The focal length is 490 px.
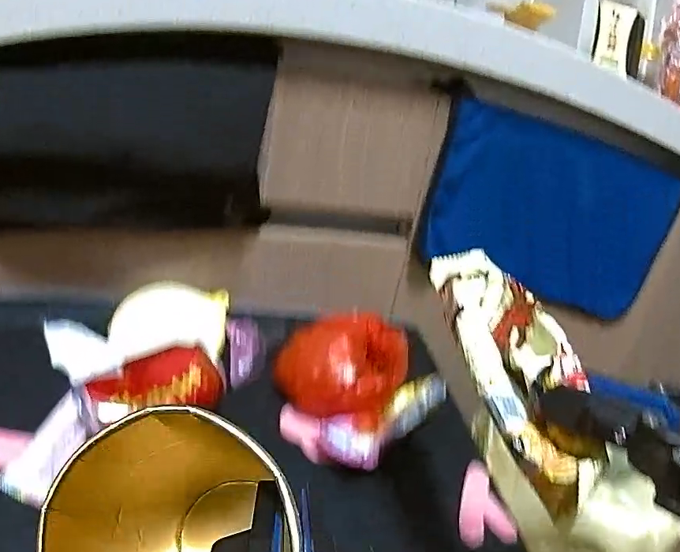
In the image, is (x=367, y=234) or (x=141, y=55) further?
(x=367, y=234)

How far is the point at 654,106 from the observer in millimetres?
447

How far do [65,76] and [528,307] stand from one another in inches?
14.93

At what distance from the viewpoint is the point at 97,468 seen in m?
0.118

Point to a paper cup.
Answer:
(160,515)

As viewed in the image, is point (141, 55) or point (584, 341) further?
point (584, 341)

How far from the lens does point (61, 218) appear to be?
14.34 inches

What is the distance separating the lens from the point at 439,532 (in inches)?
11.61

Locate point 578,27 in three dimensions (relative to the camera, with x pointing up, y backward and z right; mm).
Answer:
(514, -796, 479)

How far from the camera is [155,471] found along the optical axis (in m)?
0.126

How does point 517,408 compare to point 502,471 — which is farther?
point 502,471

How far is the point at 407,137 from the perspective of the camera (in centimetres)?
44.4

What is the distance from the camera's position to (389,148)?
445mm

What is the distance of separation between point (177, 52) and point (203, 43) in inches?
0.87

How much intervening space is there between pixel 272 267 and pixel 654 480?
395 millimetres

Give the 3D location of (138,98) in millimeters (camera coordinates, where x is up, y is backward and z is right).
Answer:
(150, -350, -156)

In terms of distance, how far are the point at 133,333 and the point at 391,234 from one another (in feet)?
0.880

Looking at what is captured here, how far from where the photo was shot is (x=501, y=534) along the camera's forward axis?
0.299 metres
